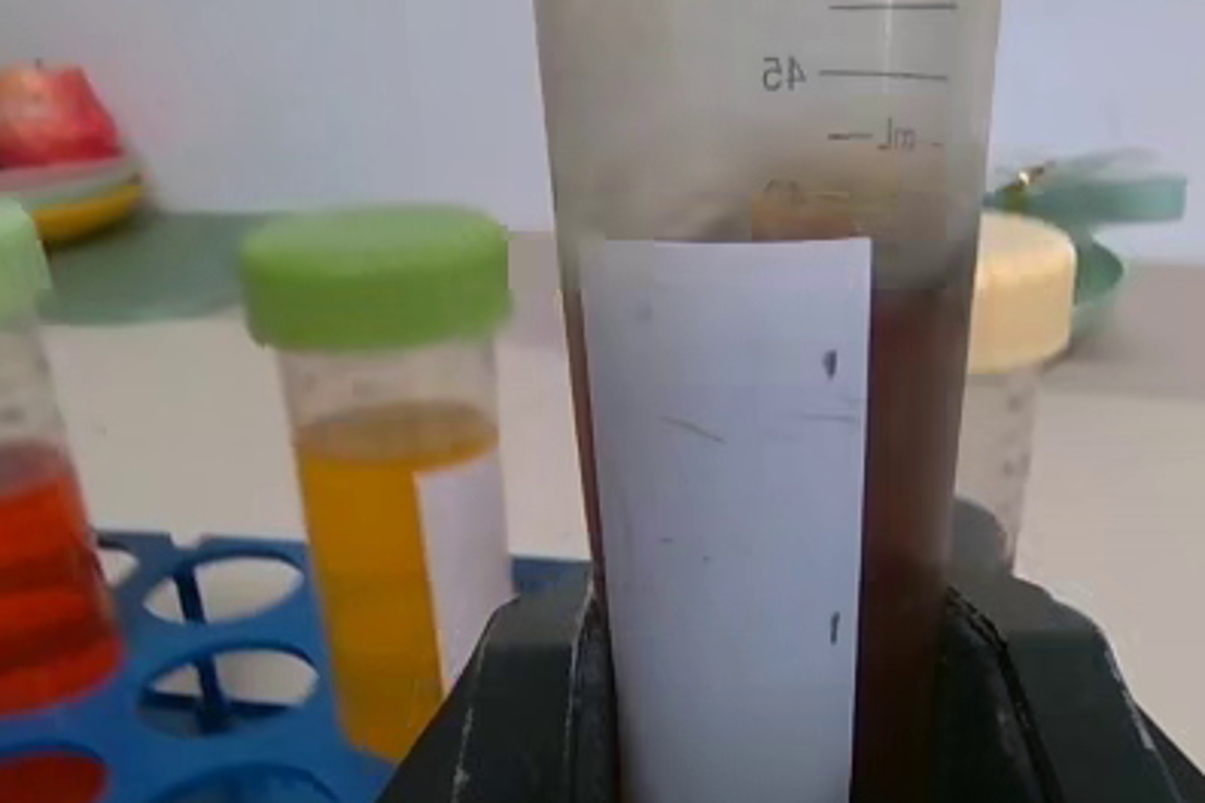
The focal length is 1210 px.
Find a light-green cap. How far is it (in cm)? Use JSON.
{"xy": [406, 275], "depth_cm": 16.2}
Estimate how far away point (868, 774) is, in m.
0.082
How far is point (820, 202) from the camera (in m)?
0.069
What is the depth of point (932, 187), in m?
0.071
